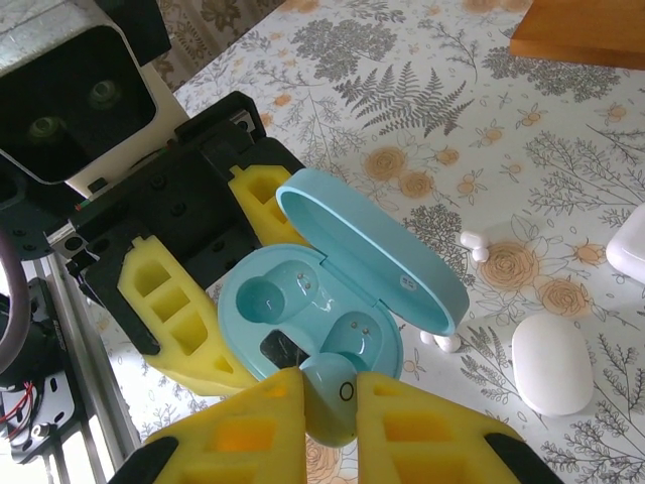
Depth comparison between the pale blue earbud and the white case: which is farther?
the white case
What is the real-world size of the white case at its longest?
5.8 centimeters
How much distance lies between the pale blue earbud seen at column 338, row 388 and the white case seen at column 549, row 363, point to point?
19.6 centimeters
